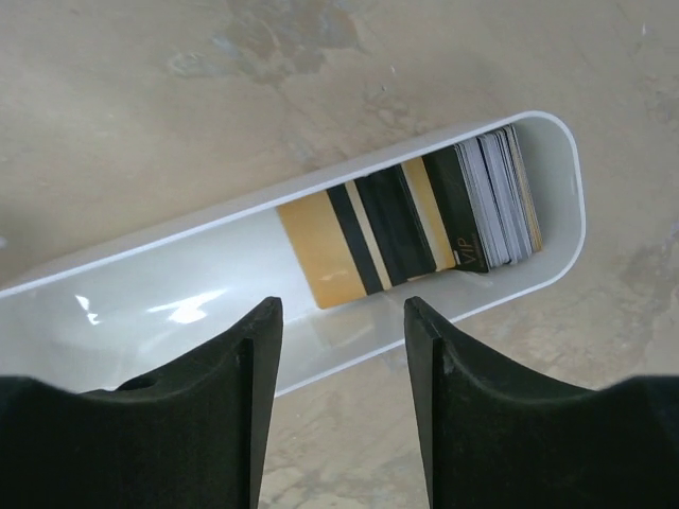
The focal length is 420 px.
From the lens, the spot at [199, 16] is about 9.4 inches away.
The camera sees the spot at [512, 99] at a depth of 11.9 inches.
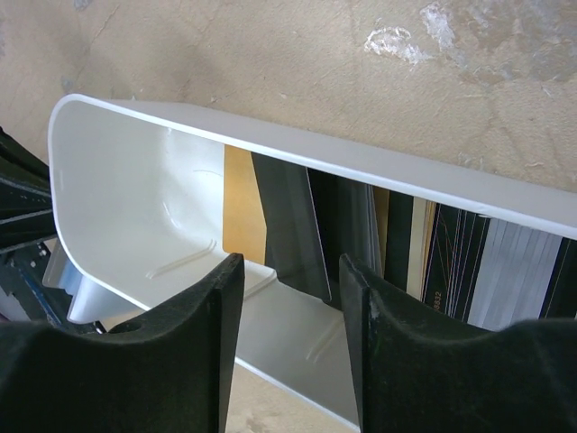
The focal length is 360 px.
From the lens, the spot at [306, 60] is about 7.7 inches away.
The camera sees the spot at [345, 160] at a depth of 5.2 inches.
